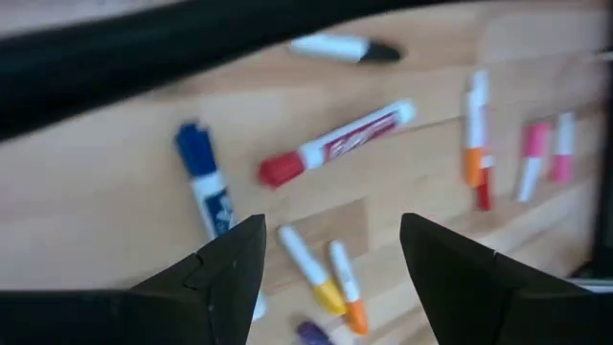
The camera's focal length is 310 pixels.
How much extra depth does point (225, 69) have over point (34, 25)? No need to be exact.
Approx. 4 centimetres
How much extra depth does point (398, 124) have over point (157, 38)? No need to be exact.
Approx. 7 centimetres
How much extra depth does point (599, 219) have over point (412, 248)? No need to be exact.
Approx. 38 centimetres
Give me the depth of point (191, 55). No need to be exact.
Approx. 16 centimetres
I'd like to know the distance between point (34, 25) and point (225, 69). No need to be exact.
Approx. 8 centimetres
